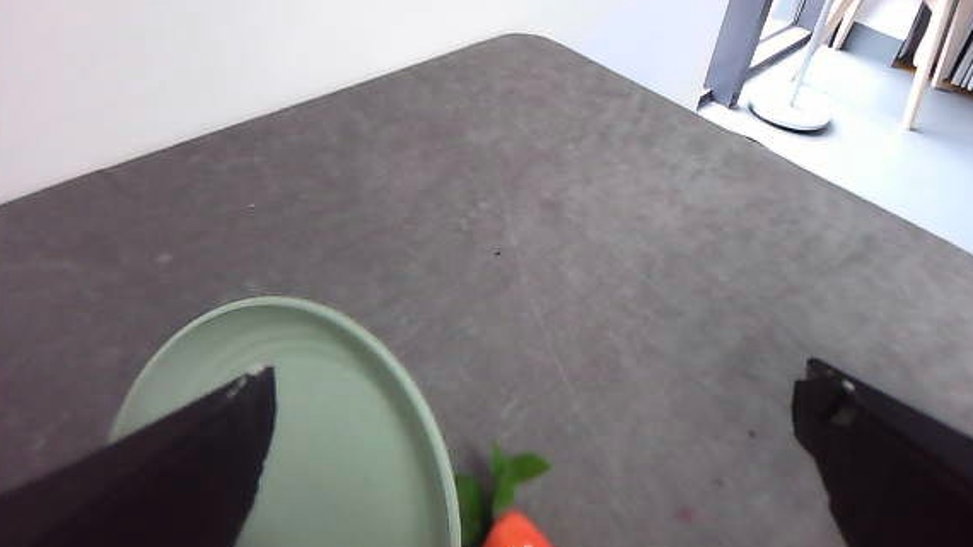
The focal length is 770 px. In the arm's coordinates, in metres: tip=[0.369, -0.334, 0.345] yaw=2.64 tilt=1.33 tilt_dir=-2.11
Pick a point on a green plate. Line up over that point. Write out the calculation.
Green plate: at (325, 470)
Spot straight below the gripper: below the image
Offset right in the image ~ -0.070 m
Offset up in the image ~ 0.141 m
Image right, in the arm's axes = (cos(yaw), sin(yaw)) = (cos(2.64), sin(2.64)) = (-0.877, 0.481)
Image up, in the arm's axes = (-sin(yaw), cos(yaw)) = (-0.481, -0.877)
Move = offset right * image right + offset up * image up = -0.070 * (-0.877, 0.481) + 0.141 * (-0.481, -0.877) = (-0.006, -0.157) m
New position = tip + move = (0.369, -0.334) + (-0.006, -0.157) = (0.363, -0.491) m
Distance to move = sqrt((-0.006)**2 + (-0.157)**2) = 0.157 m
Lined up before moving (within 0.02 m)? 0.157 >= 0.02, so no
